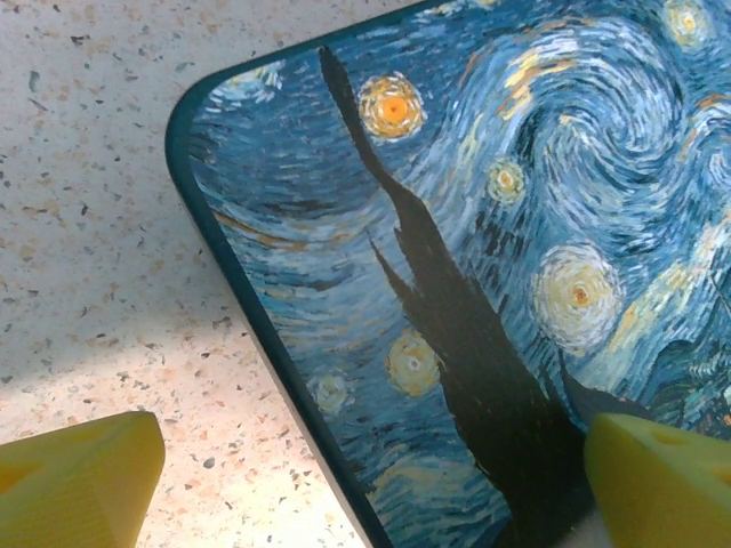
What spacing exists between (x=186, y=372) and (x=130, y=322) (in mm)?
23

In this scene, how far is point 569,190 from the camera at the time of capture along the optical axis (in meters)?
0.093

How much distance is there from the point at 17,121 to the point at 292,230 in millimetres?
111

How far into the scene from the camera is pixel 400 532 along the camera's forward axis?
0.076m

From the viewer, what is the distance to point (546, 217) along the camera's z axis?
0.297 feet

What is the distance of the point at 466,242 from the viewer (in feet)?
0.277

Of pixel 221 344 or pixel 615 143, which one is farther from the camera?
pixel 221 344

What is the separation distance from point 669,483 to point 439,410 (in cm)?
3.7

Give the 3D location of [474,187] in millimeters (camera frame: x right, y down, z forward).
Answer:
(21, -17, 86)

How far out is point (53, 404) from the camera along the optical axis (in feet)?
0.414

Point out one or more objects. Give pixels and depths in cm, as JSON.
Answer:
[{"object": "painted lid", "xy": [480, 228], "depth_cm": 8.6}]

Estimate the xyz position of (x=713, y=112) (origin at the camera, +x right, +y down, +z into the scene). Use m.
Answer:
(0.085, -0.040, 0.108)

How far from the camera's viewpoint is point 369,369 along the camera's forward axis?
0.253ft

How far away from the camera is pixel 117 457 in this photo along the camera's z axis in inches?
3.10

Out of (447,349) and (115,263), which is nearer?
(447,349)

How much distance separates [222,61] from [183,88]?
0.054ft

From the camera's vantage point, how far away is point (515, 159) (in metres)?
0.089

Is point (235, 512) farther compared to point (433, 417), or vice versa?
point (235, 512)
